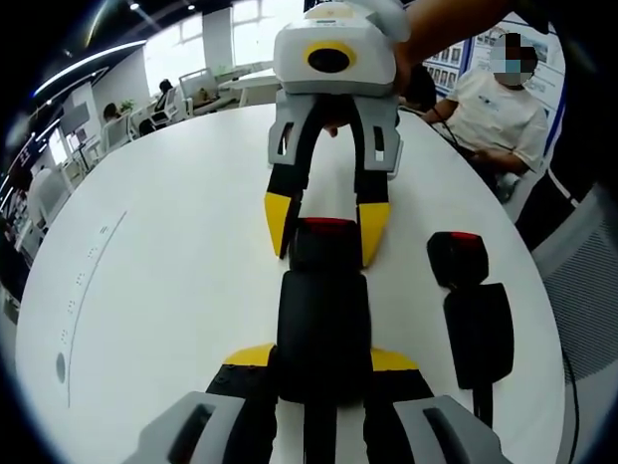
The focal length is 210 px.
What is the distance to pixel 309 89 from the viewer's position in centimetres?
13.0

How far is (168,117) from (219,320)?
11.488ft

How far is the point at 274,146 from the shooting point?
0.489 ft

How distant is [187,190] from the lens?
0.239 meters

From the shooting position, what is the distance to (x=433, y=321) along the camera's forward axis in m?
0.125

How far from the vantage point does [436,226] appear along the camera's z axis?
19.0cm

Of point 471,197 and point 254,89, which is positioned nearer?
point 471,197

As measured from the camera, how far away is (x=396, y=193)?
8.79 inches

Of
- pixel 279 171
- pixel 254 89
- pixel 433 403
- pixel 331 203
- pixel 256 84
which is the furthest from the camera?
pixel 254 89

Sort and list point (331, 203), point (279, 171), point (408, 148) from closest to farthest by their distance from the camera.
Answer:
point (279, 171) < point (331, 203) < point (408, 148)

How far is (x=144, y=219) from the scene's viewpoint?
208 millimetres

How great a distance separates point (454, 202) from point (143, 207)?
1.353ft

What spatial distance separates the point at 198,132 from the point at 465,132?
0.979 metres

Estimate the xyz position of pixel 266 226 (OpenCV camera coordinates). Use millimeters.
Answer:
(-39, -5, 190)

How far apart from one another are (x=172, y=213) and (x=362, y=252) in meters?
0.213

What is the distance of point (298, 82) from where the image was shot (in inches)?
4.89

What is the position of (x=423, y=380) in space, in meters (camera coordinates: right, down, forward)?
(0.048, 0.062, 0.062)

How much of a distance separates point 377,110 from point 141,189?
349 mm

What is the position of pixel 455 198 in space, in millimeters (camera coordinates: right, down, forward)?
(189, -48, 224)

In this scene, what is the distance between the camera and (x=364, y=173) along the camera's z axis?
0.447 ft

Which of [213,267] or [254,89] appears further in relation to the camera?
[254,89]

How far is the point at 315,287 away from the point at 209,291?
8.9 cm
